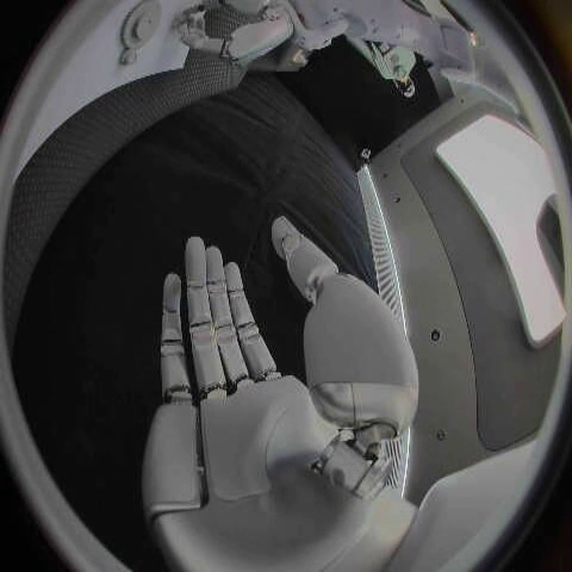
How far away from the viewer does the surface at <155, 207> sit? Roughly 0.411 m from the viewpoint.
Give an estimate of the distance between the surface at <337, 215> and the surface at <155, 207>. They're about 1.261 m apart.
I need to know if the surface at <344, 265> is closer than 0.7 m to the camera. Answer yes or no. no
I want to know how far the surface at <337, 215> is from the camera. The surface at <337, 215> sits about 1.262 m away.
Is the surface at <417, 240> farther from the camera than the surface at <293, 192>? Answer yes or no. yes
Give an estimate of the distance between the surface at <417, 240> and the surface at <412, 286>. About 0.387 m.
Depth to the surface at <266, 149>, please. I'd estimate 0.860 m.
